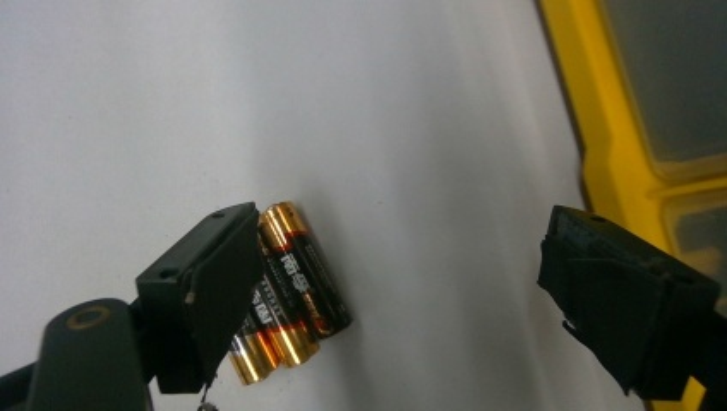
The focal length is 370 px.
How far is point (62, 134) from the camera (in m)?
0.138
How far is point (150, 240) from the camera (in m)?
0.136
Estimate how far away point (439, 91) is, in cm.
15.7
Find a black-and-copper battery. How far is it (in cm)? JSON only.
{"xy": [283, 228], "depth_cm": 13.0}
